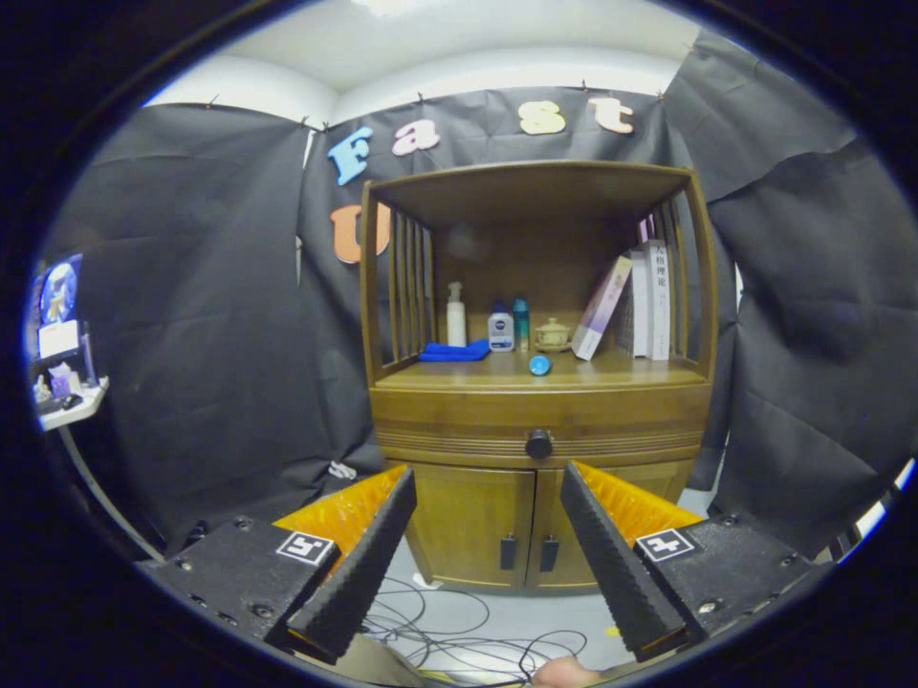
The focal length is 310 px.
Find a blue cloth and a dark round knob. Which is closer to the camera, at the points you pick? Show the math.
Blue cloth: at (474, 352), depth ≈ 65.3 cm
Dark round knob: at (538, 447), depth ≈ 40.0 cm
Compare the depths: 40.0 < 65.3
Answer: dark round knob
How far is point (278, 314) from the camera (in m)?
1.01
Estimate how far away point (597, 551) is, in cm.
7.9
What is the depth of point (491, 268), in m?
0.77
